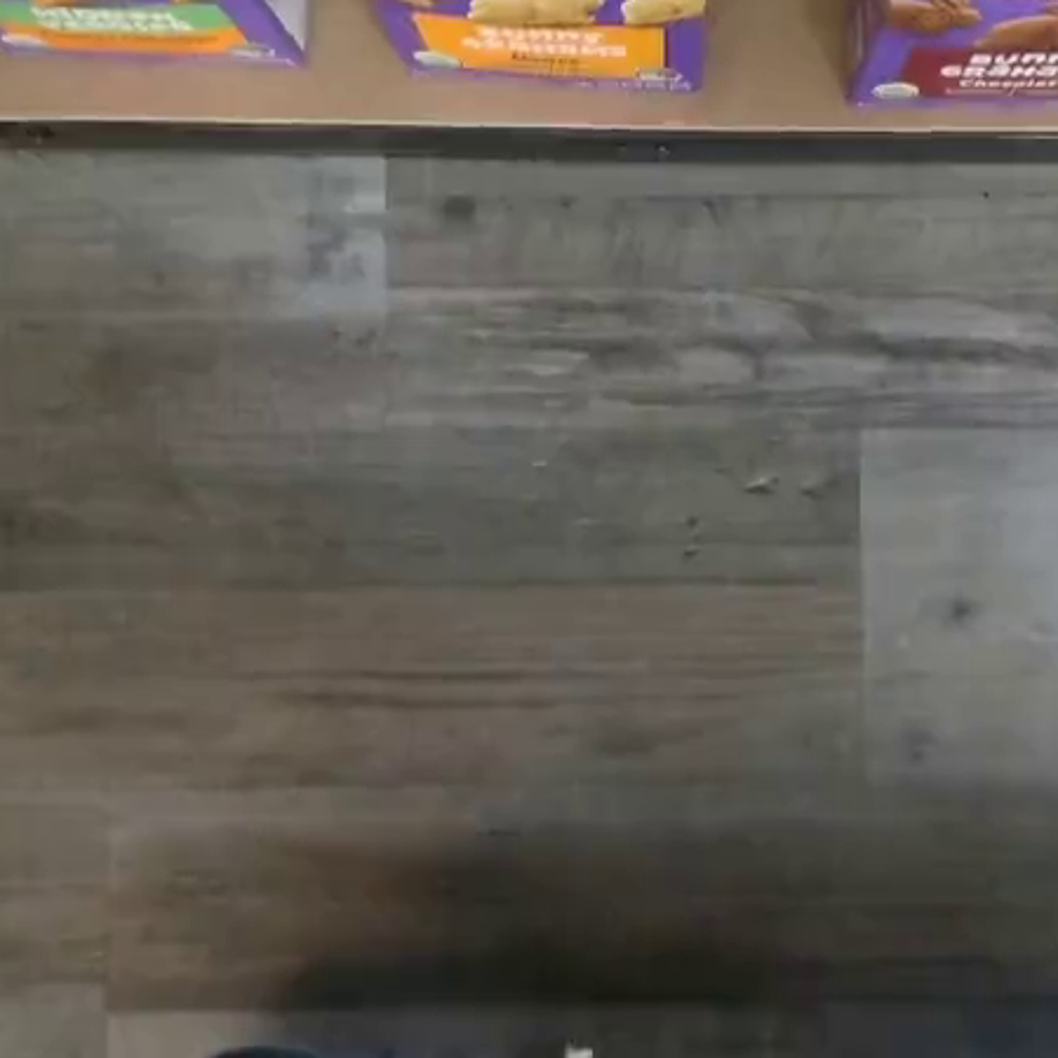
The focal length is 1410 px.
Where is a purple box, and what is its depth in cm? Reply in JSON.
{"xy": [577, 5], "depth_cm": 57.0}
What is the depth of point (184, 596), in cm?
73.0
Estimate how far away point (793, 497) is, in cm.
73.7
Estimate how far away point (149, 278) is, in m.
0.735
